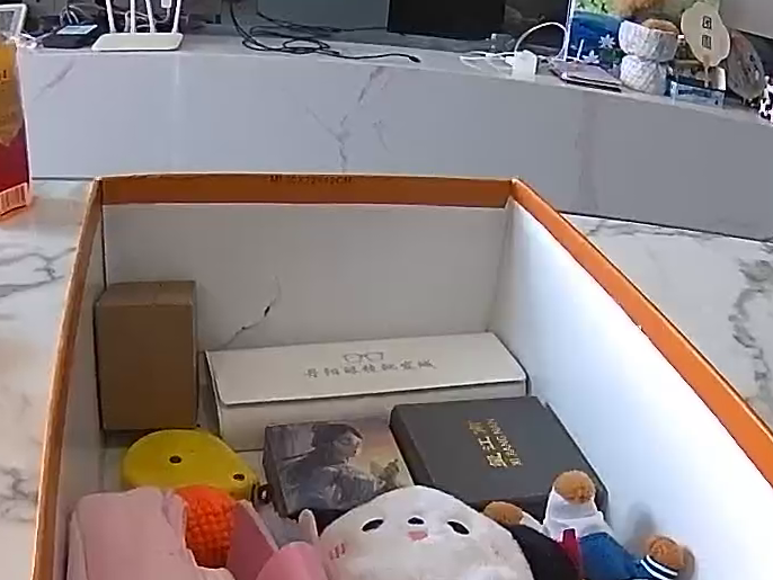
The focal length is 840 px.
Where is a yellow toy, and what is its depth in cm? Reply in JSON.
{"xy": [167, 458], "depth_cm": 36.4}
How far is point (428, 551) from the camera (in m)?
0.252
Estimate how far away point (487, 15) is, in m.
1.896
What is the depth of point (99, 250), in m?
0.388
